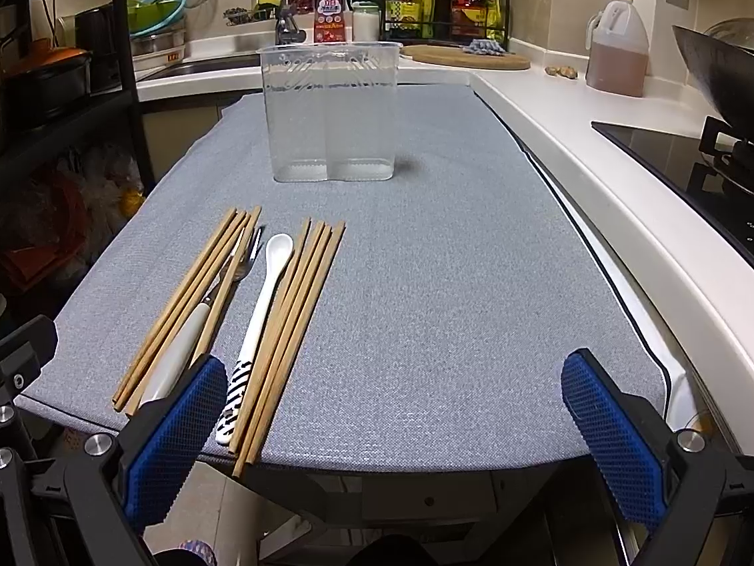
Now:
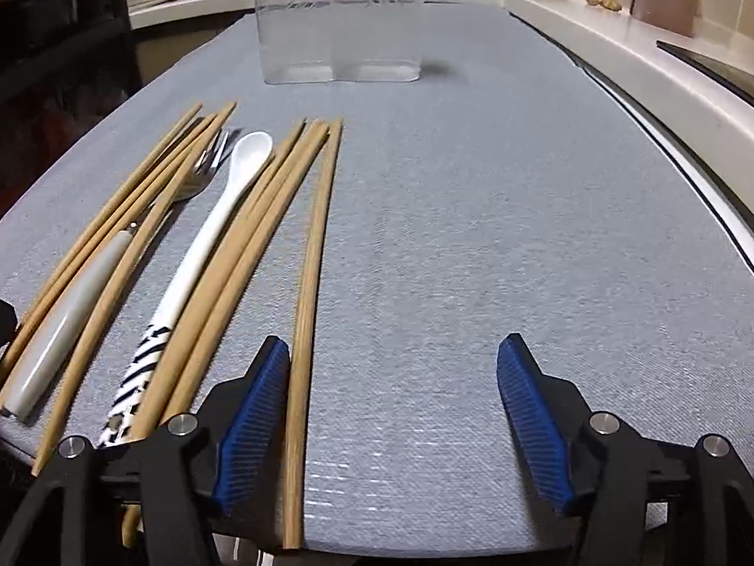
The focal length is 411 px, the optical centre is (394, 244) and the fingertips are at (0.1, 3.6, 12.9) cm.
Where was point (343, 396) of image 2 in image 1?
[350, 393]
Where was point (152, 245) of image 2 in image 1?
[222, 312]
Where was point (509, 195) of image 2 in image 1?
[449, 274]
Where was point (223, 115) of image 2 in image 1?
[253, 217]
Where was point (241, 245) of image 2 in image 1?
[285, 314]
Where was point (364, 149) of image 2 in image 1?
[352, 242]
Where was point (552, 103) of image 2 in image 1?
[493, 194]
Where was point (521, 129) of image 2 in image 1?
[465, 221]
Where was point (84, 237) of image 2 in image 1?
[171, 306]
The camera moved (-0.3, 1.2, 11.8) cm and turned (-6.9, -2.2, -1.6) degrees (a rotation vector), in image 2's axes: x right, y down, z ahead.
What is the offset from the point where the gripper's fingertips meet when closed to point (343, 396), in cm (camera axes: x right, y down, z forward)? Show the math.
Same point in image 1: (350, 393)
Lens distortion: too large to triangulate
Depth ≈ 11.7 cm
Right of the camera ≈ -1.5 cm
Down from the camera ≈ 4.6 cm
From the fingertips = (right, down, depth) - fingertips = (-1.5, 4.6, 11.7) - (0.1, 3.6, 12.9) = (-1.6, 1.0, -1.2) cm
Between the fingers? yes
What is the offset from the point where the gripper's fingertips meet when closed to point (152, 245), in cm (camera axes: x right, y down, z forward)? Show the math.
Same point in image 1: (222, 312)
Lens distortion: too large to triangulate
Depth ≈ 16.6 cm
Right of the camera ≈ -11.2 cm
Down from the camera ≈ 0.1 cm
From the fingertips = (right, down, depth) - fingertips = (-11.2, 0.1, 16.6) - (0.1, 3.6, 12.9) = (-11.3, -3.5, 3.7) cm
Between the fingers? no
